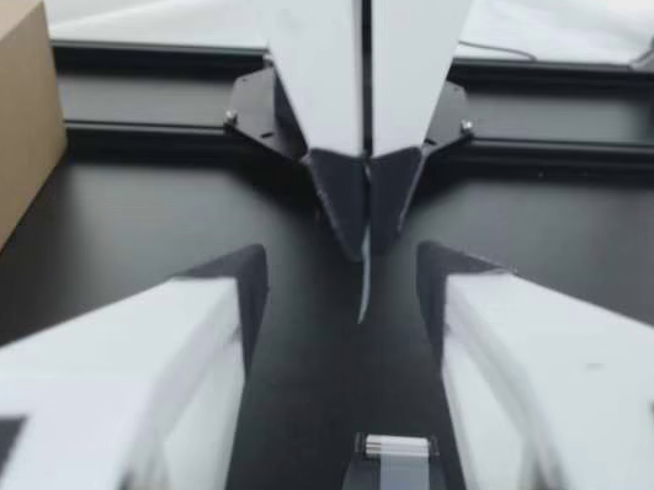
Q1. For this image, determine the depth of the spot at column 388, row 483. (Unit: centimetres) No need to be exact.
A1. That's 31 cm.

Q2. For this image, determine the depth of the spot at column 605, row 273. (Unit: centimetres) No need to be exact.
A2. That's 51 cm.

Q3. For this image, determine the depth of the spot at column 49, row 184. (Unit: centimetres) No need to be exact.
A3. That's 59 cm.

Q4. For this image, determine the depth of the spot at column 589, row 101. (Unit: centimetres) No need to be exact.
A4. That's 72 cm.

Q5. For this image, determine the depth of the spot at column 102, row 182. (Unit: centimetres) No need to be exact.
A5. That's 59 cm.

Q6. For this image, determine the depth of the spot at column 331, row 477. (Unit: centimetres) No need to be exact.
A6. That's 38 cm.

Q7. How far does the camera sit from the spot at column 444, row 440? (Unit: centimetres) No need to be exact.
A7. 40 cm, roughly.

Q8. Please estimate how far the spot at column 589, row 101 lies from the spot at column 102, row 182. (Unit: centimetres) No need to be exact.
A8. Around 44 cm.

